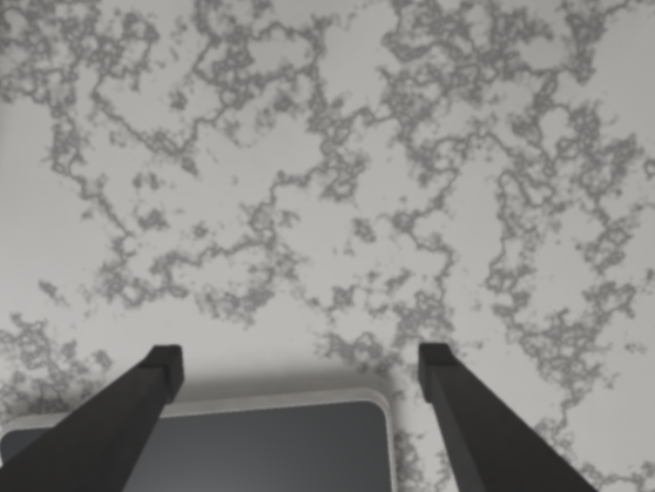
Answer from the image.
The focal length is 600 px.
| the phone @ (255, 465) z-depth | 0.228 meters |
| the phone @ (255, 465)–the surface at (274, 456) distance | 0.008 meters |
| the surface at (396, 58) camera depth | 0.203 meters |
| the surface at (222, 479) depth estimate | 0.229 meters |
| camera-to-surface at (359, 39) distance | 0.202 meters |
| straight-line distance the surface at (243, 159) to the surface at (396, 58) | 0.063 meters |
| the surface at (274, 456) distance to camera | 0.227 meters |
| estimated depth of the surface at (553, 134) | 0.208 meters |
